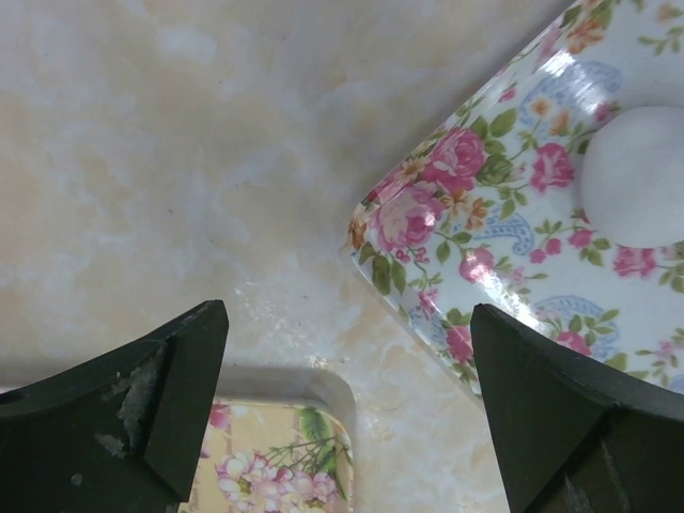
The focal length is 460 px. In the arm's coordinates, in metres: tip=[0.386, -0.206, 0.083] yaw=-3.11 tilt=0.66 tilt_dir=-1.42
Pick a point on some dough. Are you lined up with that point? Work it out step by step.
Dough: at (663, 160)
Where the gripper would land, going straight down: (358, 270)
Error right in the image ≈ 0.111 m
Error up in the image ≈ 0.050 m
Image right, in the arm's axes = (cos(yaw), sin(yaw)) = (cos(-3.11), sin(-3.11)) = (-1.000, -0.032)
Image up, in the arm's axes = (-sin(yaw), cos(yaw)) = (0.032, -1.000)
Move = error right · image right + error up · image up = 0.111 · (-1.000, -0.032) + 0.050 · (0.032, -1.000) = (-0.109, -0.054) m
Goal = tip + move = (0.386, -0.206) + (-0.109, -0.054) = (0.277, -0.260) m
Distance to move = √((-0.109)² + (-0.054)²) = 0.122 m
Lined up (within 0.02 m)? 0.122 ≥ 0.02, so no
